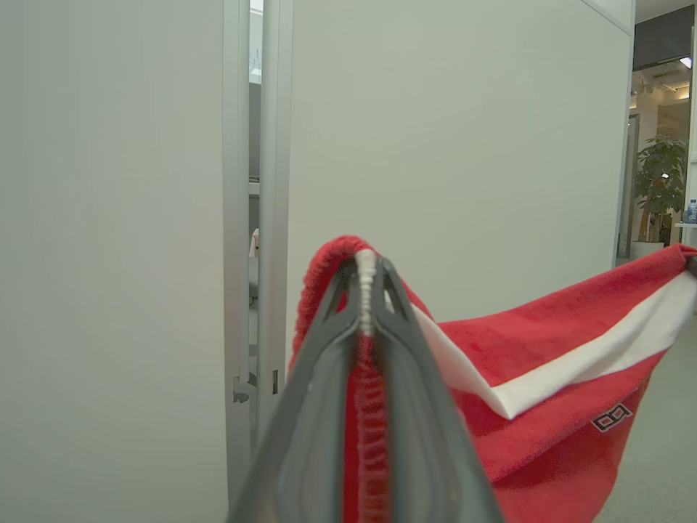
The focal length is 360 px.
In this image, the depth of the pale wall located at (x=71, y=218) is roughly 0.370 metres.
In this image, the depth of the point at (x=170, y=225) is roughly 0.418 metres.
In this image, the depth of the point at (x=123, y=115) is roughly 0.386 metres.
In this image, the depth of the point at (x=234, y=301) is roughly 0.461 metres.
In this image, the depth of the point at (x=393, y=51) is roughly 0.550 metres.
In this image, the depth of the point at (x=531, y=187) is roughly 0.731 metres.
